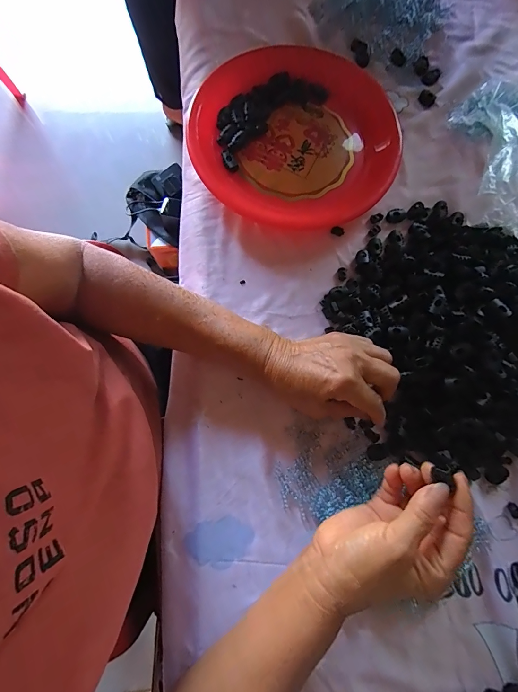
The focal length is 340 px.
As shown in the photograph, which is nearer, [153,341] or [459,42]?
[153,341]

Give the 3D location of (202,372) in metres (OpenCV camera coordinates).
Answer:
(-0.063, 0.029, 0.375)

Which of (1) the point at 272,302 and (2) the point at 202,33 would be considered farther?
(2) the point at 202,33

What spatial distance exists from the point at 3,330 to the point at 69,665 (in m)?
0.210

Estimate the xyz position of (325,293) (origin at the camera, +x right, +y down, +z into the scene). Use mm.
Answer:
(79, -63, 398)

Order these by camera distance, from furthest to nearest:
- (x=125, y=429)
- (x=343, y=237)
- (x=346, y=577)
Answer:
(x=343, y=237), (x=125, y=429), (x=346, y=577)

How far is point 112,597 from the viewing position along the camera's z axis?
0.256m

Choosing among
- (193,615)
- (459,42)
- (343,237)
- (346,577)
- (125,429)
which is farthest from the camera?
(459,42)

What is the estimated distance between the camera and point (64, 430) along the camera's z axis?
25.2 cm

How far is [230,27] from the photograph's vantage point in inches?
17.35

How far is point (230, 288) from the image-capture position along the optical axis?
394 millimetres

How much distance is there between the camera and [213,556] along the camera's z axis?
34.7cm

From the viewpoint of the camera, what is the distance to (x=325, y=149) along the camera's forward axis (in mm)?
419

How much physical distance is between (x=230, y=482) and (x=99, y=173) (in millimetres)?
1166

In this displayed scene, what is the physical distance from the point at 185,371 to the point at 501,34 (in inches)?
25.57

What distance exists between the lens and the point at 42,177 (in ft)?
3.615

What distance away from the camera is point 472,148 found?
1.410 feet

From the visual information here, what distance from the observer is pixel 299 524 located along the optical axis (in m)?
0.354

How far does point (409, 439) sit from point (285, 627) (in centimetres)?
20.2

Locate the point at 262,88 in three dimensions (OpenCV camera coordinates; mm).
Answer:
(5, -336, 423)

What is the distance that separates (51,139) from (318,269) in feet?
3.683

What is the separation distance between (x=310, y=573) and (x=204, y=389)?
0.634 feet

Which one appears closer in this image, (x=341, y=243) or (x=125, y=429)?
(x=125, y=429)
